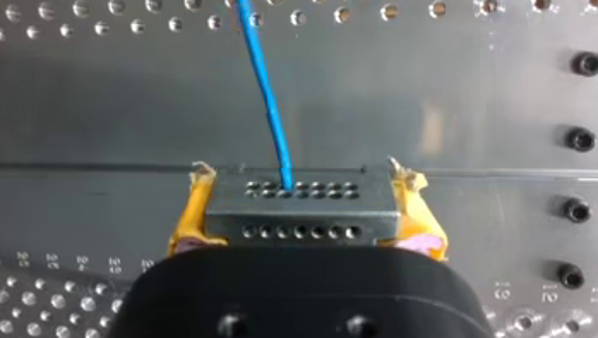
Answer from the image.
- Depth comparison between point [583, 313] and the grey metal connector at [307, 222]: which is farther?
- Point [583, 313] is more distant.
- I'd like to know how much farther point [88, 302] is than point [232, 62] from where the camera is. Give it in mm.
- Just about 56 millimetres.
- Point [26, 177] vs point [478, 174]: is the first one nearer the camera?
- No
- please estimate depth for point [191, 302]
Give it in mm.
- Roughly 77 millimetres from the viewpoint.
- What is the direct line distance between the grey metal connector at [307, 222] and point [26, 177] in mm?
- Around 235 millimetres.
